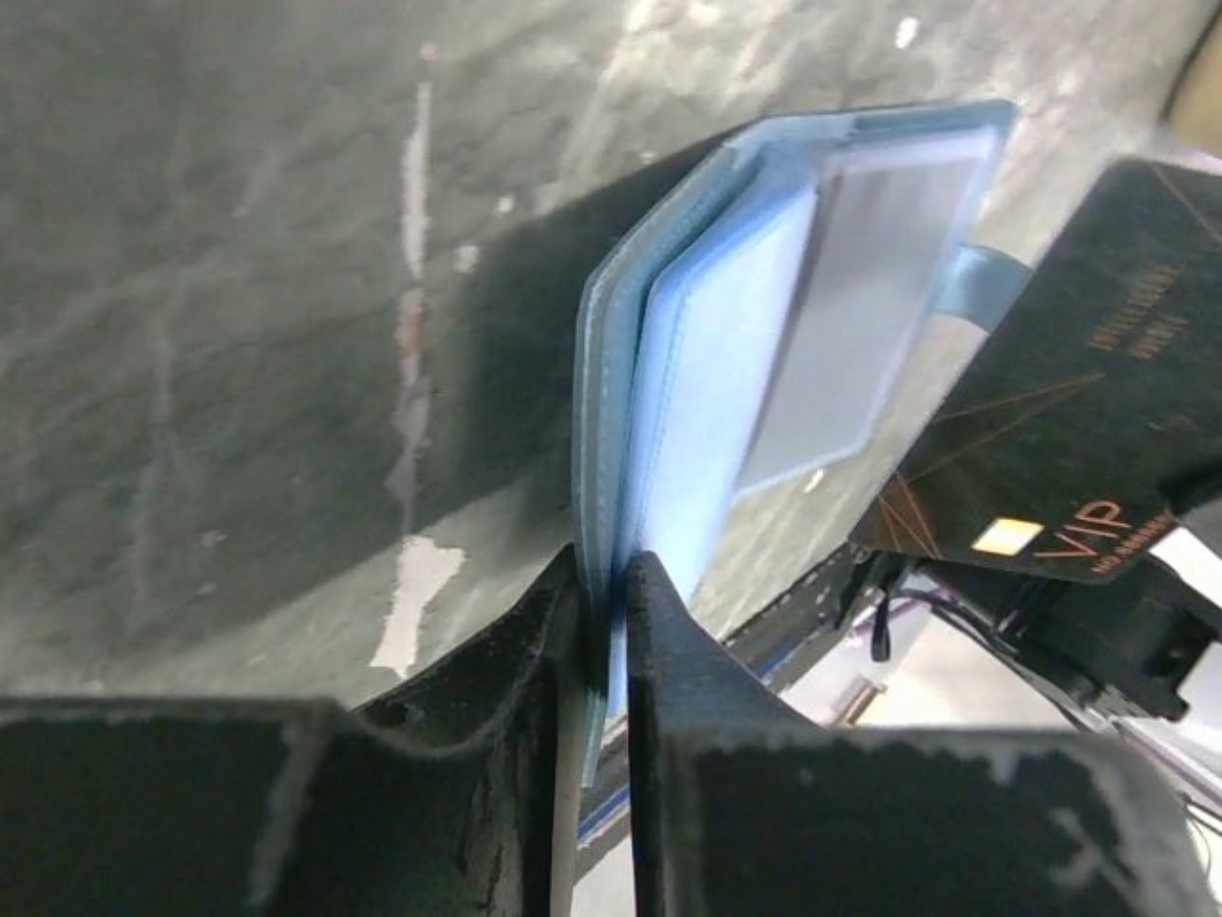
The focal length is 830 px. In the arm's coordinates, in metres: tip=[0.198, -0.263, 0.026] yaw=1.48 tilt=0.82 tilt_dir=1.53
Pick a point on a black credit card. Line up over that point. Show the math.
Black credit card: at (1137, 383)
Spot straight below the gripper: (522, 487)
Error right in the picture ≈ 0.055 m
Error up in the picture ≈ 0.042 m
Picture right, in the arm's axes = (cos(yaw), sin(yaw)) = (cos(1.48), sin(1.48)) = (0.091, 0.996)
Picture up, in the arm's axes = (-sin(yaw), cos(yaw)) = (-0.996, 0.091)
Move = error right × picture right + error up × picture up = 0.055 × (0.091, 0.996) + 0.042 × (-0.996, 0.091) = (-0.037, 0.059) m
New position = tip + move = (0.198, -0.263) + (-0.037, 0.059) = (0.161, -0.204) m
Length of the move = √((-0.037)² + 0.059²) = 0.070 m
Lined up before moving (within 0.02 m)? 0.070 ≥ 0.02, so no
